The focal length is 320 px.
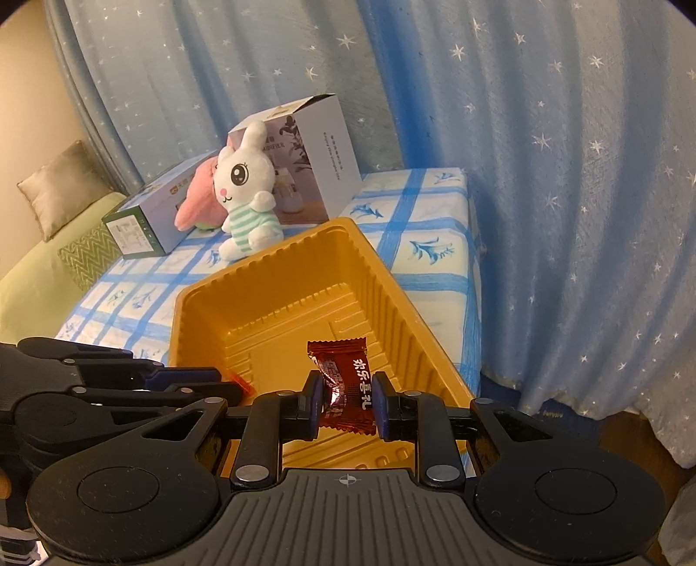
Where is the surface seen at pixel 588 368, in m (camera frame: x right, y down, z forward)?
(0.633, 0.176, 0.673)

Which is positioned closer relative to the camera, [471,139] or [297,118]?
[297,118]

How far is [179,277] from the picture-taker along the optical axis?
518 mm

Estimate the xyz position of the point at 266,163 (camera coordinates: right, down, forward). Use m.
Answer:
(-0.110, -0.188, 0.406)

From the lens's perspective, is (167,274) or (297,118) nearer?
(297,118)

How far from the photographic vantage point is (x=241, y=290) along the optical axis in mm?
352

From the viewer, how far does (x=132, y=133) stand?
1.05 m

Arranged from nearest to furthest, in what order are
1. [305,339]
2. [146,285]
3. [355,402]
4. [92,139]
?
[355,402] → [305,339] → [146,285] → [92,139]

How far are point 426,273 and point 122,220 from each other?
2.083 feet

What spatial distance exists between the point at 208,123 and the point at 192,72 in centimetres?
17.2

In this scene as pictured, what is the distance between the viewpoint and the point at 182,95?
28.05 inches

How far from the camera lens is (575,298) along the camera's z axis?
1.697 feet

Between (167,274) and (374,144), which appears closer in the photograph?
(167,274)

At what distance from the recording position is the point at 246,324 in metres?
0.37

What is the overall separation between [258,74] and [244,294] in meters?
0.60

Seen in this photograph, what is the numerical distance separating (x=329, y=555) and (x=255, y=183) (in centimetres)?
43.4

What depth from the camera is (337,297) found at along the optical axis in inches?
14.12

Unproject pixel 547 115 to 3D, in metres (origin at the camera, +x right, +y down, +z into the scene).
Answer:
(0.312, -0.289, 0.375)

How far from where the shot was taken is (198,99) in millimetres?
723

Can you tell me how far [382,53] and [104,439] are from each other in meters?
0.63

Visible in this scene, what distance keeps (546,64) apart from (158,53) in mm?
982

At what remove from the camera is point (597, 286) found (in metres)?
0.49

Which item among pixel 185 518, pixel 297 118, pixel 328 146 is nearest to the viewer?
pixel 185 518
